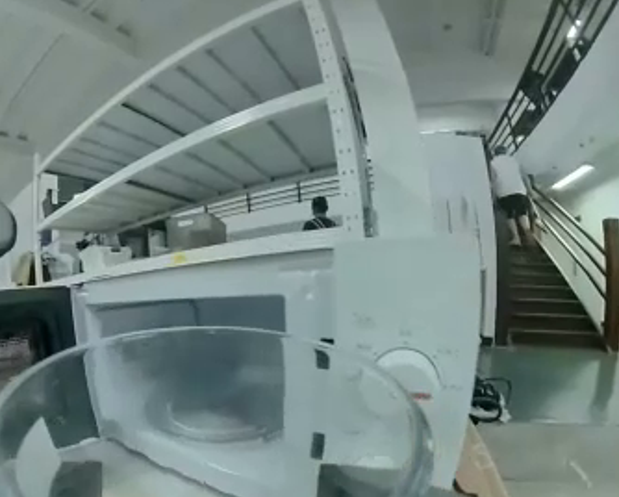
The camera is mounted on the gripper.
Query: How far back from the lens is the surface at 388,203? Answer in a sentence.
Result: The camera is 113.9 centimeters from the surface at 388,203.
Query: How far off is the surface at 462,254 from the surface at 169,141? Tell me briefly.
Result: Straight line: 185.6 centimeters.
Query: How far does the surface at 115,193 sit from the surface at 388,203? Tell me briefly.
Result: Around 121.3 centimeters, point to point.
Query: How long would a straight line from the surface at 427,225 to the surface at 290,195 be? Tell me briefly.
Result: Just about 525.2 centimeters.
